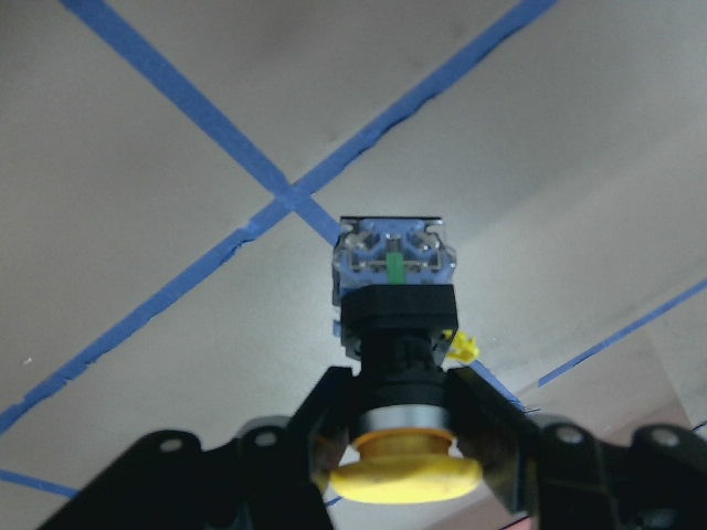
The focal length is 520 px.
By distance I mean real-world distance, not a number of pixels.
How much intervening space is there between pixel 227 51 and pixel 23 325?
0.496ft

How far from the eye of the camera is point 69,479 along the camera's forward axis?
0.304 m

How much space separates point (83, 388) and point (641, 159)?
300mm

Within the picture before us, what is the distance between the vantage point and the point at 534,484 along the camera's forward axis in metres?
0.085

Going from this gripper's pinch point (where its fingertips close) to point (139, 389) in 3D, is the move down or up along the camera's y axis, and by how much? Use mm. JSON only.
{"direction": "down", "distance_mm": 27}

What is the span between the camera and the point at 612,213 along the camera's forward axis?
273 millimetres

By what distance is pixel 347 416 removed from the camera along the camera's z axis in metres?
0.132

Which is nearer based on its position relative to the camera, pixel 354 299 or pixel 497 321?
pixel 354 299

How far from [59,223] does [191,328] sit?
78 millimetres

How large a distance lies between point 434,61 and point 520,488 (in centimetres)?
16.0

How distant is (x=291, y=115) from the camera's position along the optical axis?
0.641 ft

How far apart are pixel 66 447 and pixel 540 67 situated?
307 millimetres

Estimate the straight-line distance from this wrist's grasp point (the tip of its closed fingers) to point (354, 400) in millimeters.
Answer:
29

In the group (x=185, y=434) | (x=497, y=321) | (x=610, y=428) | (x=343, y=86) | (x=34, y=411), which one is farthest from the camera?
(x=610, y=428)

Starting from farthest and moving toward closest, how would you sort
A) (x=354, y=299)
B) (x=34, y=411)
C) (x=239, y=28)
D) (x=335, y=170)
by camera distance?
1. (x=34, y=411)
2. (x=335, y=170)
3. (x=239, y=28)
4. (x=354, y=299)

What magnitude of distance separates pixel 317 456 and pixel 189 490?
24mm

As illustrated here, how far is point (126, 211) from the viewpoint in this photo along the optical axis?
20.4cm

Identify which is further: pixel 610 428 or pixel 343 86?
pixel 610 428

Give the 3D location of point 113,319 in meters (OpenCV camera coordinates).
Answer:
(-0.114, 0.026, 0.236)

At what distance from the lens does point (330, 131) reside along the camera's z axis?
20.4 cm

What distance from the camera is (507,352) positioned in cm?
33.2

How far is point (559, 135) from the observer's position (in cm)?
23.3

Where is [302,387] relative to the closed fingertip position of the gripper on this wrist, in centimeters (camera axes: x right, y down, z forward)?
(-4.7, 3.4, 14.3)

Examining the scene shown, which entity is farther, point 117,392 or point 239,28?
point 117,392

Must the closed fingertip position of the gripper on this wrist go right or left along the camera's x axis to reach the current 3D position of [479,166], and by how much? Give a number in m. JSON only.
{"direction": "right", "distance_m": 0.041}

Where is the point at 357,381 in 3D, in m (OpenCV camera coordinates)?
(-0.001, 0.032, 0.138)

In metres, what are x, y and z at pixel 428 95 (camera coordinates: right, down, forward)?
(0.026, -0.066, 0.204)
